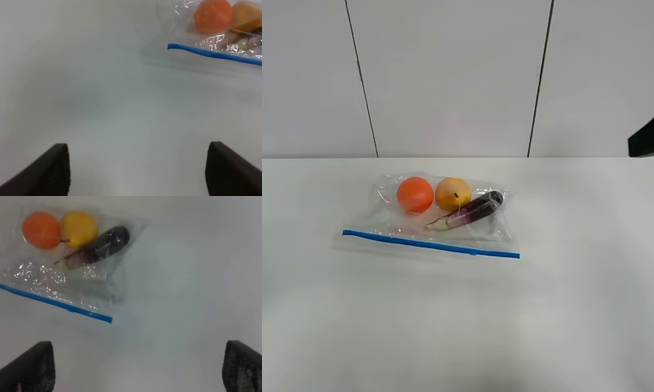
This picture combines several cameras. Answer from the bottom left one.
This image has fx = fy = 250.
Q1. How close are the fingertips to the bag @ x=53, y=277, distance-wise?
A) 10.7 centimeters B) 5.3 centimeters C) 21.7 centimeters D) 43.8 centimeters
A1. D) 43.8 centimeters

